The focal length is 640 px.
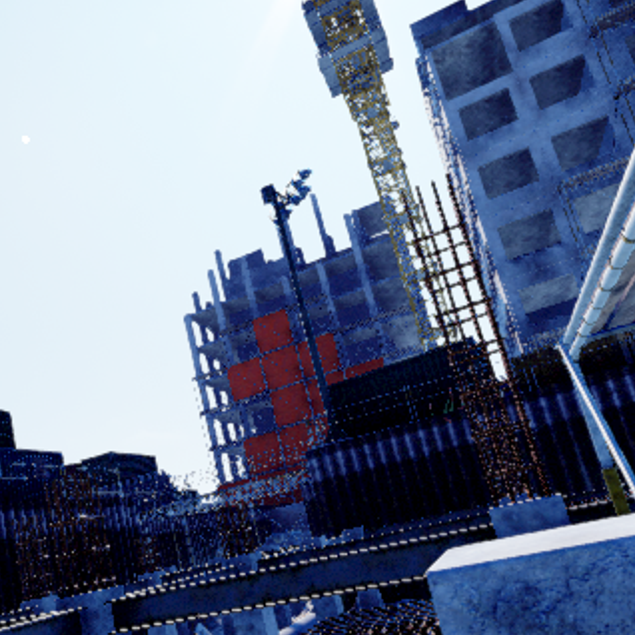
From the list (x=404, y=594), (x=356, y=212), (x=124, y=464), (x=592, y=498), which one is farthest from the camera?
(x=356, y=212)

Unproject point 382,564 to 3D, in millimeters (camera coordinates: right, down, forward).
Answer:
(639, 2498, 6322)

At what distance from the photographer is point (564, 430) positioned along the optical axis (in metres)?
22.4

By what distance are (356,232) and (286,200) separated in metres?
46.1

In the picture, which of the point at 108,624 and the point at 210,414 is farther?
the point at 210,414

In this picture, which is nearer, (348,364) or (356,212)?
(348,364)

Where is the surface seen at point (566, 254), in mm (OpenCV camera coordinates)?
(13350, -3032, 39635)

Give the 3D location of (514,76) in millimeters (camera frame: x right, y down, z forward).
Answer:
(10957, -13579, 43139)

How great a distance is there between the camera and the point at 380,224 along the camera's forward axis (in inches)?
3315

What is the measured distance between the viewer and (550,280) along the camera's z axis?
39.6 meters

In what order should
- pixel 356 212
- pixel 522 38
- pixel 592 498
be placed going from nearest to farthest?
pixel 592 498, pixel 522 38, pixel 356 212

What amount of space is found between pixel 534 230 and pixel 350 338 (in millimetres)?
23710

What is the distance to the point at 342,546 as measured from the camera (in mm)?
11298

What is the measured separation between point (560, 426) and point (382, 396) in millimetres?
5904

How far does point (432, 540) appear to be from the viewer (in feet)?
20.6

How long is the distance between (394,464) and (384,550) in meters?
17.5

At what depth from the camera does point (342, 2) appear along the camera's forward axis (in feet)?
198

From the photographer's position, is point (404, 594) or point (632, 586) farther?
point (404, 594)

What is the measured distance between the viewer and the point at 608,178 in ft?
132

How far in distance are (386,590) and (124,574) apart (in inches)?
395

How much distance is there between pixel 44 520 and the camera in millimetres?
19770

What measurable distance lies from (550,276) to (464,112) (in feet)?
40.9

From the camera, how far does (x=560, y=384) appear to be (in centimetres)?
2284
